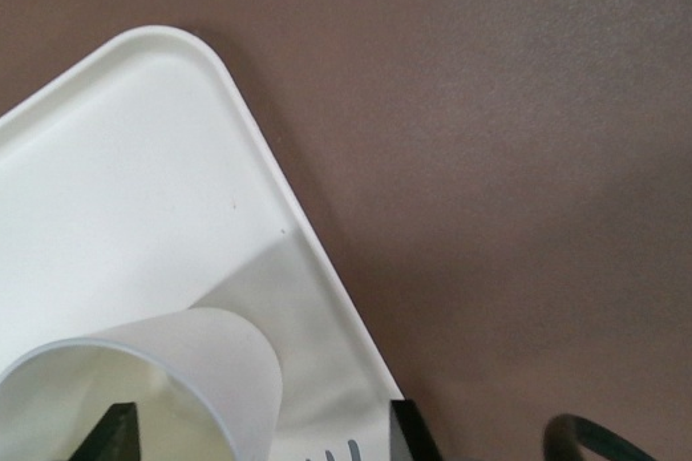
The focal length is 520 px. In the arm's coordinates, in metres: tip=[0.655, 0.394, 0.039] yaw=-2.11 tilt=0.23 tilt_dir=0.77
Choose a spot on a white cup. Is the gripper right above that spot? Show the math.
White cup: pixel (181, 372)
Spot straight below the gripper: (262, 416)
Offset right in the picture: about -0.011 m
Offset up in the picture: about 0.026 m
Picture right, in the arm's axes = (cos(yaw), sin(yaw)) = (cos(-2.11), sin(-2.11)) = (-0.513, -0.858)
Picture up, in the arm's axes = (-sin(yaw), cos(yaw)) = (0.858, -0.513)
Move = offset right * picture right + offset up * picture up = -0.011 * (-0.513, -0.858) + 0.026 * (0.858, -0.513) = (0.028, -0.004) m
Goal = tip + move = (0.655, 0.394) + (0.028, -0.004) = (0.683, 0.390) m
Distance to move = sqrt(0.028^2 + (-0.004)^2) = 0.028 m
Lined up (within 0.02 m)? 0.028 >= 0.02, so no
